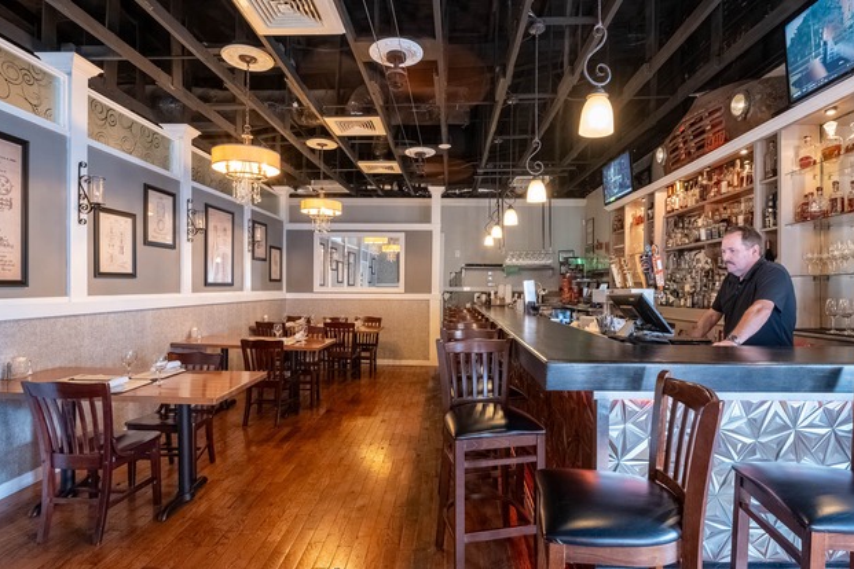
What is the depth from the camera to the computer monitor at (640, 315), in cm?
301.6
